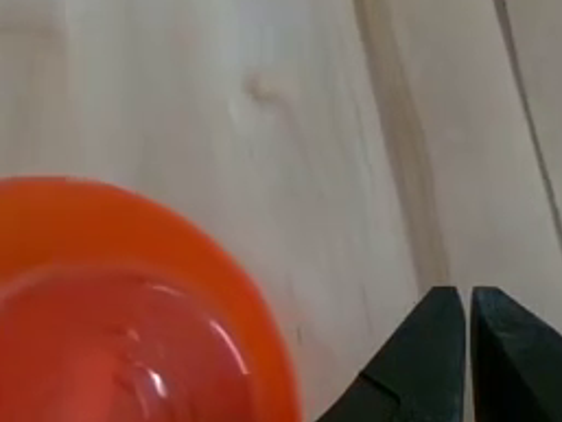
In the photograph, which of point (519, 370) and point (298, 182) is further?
point (298, 182)

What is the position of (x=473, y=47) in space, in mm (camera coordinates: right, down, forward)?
(60, -51, 215)

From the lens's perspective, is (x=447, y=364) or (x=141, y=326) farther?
(x=141, y=326)

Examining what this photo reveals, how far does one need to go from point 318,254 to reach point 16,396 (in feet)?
0.289

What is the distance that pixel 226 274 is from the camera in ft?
0.596

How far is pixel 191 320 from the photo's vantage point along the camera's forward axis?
19.9 cm

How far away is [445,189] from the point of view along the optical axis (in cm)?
20.7

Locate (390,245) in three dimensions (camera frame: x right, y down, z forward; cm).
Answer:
(3.2, 1.0, 20.5)

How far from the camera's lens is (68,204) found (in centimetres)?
18.1

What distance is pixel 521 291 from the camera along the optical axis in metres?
0.199

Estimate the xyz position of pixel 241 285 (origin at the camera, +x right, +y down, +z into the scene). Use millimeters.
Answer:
(-9, 18, 180)

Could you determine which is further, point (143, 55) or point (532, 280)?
point (143, 55)

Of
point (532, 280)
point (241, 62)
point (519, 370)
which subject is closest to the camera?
point (519, 370)

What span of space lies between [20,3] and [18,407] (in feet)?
0.391

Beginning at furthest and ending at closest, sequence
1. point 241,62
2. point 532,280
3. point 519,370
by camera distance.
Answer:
point 241,62 > point 532,280 > point 519,370

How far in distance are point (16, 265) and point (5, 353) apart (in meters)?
0.025

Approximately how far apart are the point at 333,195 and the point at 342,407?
0.471 ft

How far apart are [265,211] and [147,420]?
0.065 meters

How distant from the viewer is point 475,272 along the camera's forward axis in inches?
7.92

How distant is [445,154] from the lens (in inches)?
8.23

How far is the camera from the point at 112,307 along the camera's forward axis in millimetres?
204

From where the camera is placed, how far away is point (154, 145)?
0.717 ft

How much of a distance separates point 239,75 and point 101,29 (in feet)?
0.145
